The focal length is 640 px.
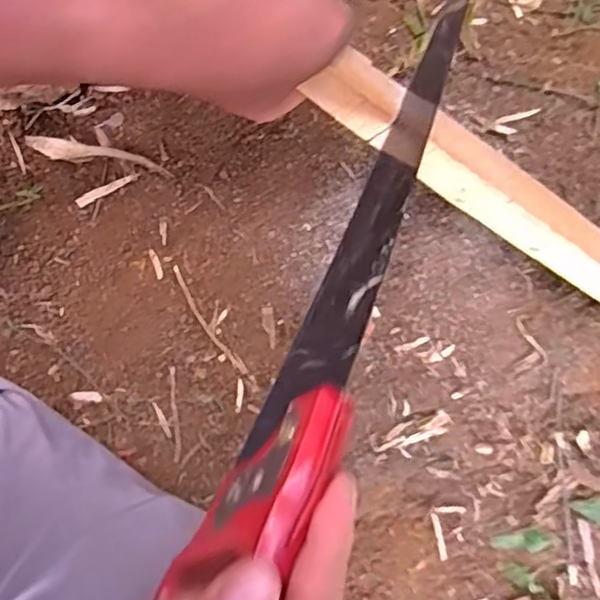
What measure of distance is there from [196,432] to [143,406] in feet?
0.151

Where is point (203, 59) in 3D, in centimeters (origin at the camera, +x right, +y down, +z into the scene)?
(-5.3, -13.3, 33.1)

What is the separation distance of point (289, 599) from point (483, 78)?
42.6 cm

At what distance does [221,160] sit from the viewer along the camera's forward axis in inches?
19.59

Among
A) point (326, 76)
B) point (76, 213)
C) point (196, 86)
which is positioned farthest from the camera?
point (76, 213)

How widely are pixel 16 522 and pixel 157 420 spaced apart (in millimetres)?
140

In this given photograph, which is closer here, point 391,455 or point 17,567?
point 17,567

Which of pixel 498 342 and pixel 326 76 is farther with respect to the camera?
pixel 498 342

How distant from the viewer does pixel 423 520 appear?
1.817ft

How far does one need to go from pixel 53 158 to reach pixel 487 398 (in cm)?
37.9

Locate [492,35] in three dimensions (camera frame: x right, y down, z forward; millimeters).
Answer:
(151, -219, 538)

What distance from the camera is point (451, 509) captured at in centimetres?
54.6

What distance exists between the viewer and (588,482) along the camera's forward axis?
539 mm

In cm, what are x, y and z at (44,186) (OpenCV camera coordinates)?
(-21.1, -9.3, 48.7)

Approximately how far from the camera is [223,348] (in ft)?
1.661

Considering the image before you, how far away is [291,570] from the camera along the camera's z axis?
24.8cm

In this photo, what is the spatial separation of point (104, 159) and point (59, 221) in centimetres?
6.4

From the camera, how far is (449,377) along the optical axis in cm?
51.8

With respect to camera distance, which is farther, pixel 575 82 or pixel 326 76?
pixel 575 82

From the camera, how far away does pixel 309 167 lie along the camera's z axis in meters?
0.501

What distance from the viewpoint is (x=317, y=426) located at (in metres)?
0.268

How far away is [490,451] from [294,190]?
0.778 ft

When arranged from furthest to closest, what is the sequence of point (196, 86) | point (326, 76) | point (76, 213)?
point (76, 213) > point (326, 76) > point (196, 86)
